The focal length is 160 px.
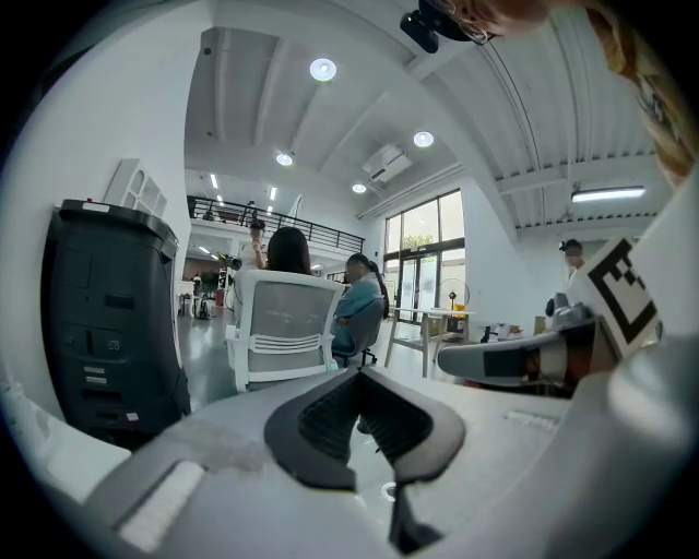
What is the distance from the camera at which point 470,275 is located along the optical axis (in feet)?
11.692

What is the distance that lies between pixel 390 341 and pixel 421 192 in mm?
4959

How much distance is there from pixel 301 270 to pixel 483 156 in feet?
7.385

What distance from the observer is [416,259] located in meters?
5.111

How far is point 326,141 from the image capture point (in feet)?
13.268

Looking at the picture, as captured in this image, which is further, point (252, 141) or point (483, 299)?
point (252, 141)

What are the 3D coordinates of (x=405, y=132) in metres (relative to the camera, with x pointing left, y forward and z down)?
(-1.407, 3.373, -3.992)

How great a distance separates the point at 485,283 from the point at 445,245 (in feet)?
5.182

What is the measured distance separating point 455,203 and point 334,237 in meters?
4.319

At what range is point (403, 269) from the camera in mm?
5523

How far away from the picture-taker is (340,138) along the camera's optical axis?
3907 millimetres

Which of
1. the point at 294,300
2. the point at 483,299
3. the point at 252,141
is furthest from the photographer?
the point at 252,141

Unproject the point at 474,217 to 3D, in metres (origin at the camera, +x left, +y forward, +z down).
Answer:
(-3.060, 3.439, -1.628)

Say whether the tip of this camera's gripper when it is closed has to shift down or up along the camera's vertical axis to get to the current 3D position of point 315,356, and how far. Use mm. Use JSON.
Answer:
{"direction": "down", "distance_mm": 341}

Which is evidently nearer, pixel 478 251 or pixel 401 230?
pixel 478 251

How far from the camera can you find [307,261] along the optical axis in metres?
0.763

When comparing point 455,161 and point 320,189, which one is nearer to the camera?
point 455,161

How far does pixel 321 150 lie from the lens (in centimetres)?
438.2

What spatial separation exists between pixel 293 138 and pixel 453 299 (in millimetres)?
6549

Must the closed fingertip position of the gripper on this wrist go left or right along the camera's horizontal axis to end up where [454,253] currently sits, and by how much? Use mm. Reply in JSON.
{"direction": "right", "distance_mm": 2814}

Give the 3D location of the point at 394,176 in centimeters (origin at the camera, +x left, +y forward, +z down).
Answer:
(-147.9, 512.4, -374.2)

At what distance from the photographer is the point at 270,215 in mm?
5326

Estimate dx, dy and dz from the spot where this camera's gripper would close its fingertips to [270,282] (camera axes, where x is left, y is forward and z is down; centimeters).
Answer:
(31.8, 47.3, -5.4)

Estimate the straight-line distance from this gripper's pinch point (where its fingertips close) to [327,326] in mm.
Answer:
788

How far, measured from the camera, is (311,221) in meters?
5.867

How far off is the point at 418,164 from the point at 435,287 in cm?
388.6

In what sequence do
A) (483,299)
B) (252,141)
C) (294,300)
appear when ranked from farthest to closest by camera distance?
(252,141)
(483,299)
(294,300)
